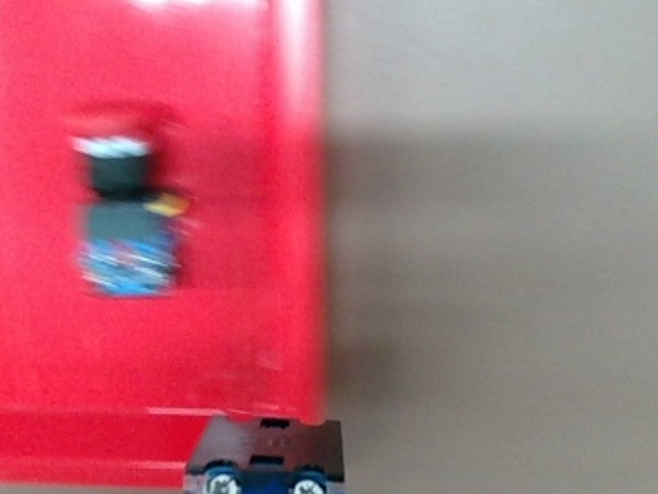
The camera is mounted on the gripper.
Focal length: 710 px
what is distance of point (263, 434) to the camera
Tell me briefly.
Approximately 149 mm.
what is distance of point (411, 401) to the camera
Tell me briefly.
Approximately 328 mm.
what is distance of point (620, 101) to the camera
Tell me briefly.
Approximately 292 mm.
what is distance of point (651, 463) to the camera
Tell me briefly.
Approximately 331 mm.
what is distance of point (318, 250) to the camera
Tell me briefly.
Approximately 288 mm.
